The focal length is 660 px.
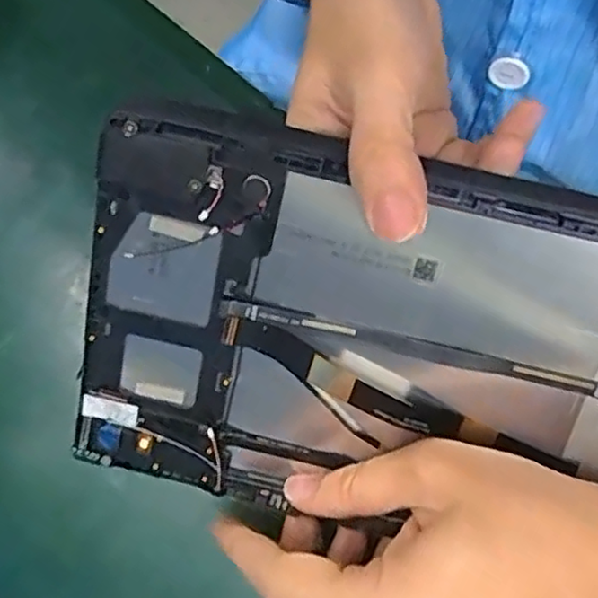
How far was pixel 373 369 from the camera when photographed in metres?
0.263

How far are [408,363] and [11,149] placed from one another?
22.6 cm

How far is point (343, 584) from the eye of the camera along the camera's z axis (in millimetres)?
224

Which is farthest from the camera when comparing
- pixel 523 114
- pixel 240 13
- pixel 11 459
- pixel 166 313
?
pixel 240 13

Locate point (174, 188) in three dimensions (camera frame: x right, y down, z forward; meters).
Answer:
(-0.045, -0.040, 0.234)

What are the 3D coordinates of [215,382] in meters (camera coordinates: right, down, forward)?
(-0.033, 0.033, 0.268)

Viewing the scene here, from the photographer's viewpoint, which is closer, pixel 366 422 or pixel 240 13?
pixel 366 422

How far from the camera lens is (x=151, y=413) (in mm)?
277

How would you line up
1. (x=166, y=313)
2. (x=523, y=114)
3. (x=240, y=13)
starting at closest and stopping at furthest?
(x=523, y=114) < (x=166, y=313) < (x=240, y=13)

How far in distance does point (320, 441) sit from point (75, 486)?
11.5cm

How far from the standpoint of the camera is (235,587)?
306 millimetres

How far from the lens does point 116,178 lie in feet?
0.768

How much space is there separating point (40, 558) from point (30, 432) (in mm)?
55

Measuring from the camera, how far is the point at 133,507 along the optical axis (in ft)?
1.030

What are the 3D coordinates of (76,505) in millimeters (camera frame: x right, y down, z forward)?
(-101, 93, 314)

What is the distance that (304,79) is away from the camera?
248mm

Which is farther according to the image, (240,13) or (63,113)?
(240,13)

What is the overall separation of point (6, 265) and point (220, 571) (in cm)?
17.5

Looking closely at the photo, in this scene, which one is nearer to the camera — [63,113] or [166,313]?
[166,313]

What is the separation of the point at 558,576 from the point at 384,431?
8.0 centimetres

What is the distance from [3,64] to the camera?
1.133ft

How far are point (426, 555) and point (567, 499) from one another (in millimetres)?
49

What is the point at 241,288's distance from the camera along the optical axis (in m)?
0.248
